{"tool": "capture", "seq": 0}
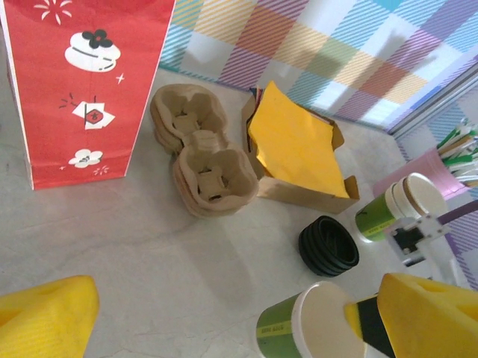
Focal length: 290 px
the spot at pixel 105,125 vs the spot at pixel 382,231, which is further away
the spot at pixel 382,231
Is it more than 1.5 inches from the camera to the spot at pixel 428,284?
yes
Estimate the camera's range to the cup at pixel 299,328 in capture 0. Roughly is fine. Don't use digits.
eleven inches
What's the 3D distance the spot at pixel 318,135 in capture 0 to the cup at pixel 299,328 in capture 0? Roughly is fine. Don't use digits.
seventeen inches
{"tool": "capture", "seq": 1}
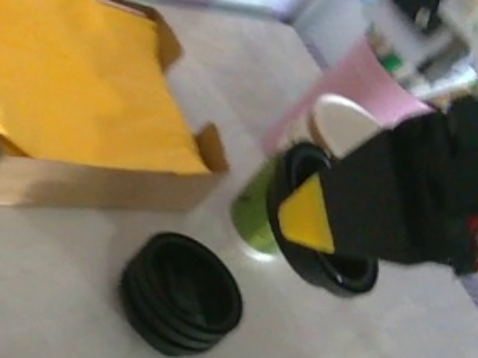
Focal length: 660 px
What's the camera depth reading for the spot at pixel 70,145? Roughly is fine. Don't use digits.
twenty inches
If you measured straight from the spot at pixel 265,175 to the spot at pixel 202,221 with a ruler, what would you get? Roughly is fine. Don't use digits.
three inches
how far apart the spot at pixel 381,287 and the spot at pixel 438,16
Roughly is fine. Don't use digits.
eighteen inches
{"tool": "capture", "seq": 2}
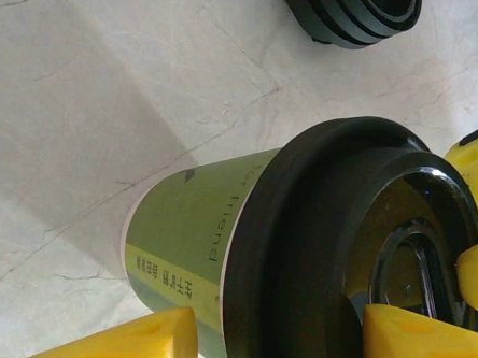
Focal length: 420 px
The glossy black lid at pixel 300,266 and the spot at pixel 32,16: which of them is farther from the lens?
the spot at pixel 32,16
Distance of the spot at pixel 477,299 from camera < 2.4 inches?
no
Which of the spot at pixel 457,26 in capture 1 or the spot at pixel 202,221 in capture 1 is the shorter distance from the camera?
the spot at pixel 457,26 in capture 1
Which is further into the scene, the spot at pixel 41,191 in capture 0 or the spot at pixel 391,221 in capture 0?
the spot at pixel 391,221 in capture 0
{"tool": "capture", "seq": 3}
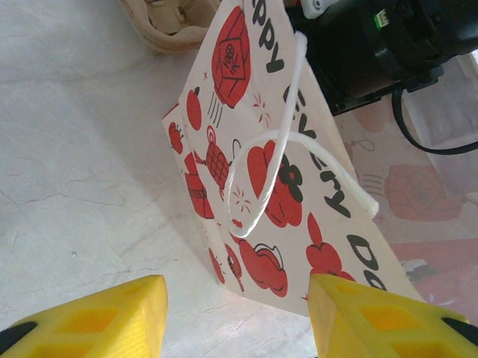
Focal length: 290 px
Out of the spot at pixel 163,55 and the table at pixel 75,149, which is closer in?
the table at pixel 75,149
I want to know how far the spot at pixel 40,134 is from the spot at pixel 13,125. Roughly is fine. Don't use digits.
one inch
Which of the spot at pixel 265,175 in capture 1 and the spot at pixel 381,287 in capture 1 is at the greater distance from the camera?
the spot at pixel 381,287 in capture 1
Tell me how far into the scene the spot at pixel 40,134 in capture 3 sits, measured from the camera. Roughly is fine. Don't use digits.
eleven inches
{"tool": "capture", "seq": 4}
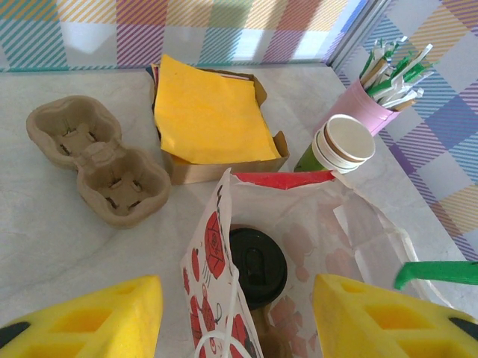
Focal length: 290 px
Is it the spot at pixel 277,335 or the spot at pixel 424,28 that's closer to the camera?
the spot at pixel 277,335
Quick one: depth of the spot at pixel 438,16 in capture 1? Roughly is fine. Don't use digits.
eleven inches
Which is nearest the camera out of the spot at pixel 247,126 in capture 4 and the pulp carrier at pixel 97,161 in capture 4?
the pulp carrier at pixel 97,161 in capture 4
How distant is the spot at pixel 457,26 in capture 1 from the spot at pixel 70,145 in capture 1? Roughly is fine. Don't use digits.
twelve inches
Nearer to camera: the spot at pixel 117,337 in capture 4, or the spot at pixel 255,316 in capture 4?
the spot at pixel 117,337 in capture 4
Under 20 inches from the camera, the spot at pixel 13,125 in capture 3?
yes
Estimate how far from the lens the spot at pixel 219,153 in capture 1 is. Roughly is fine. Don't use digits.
twenty-three inches
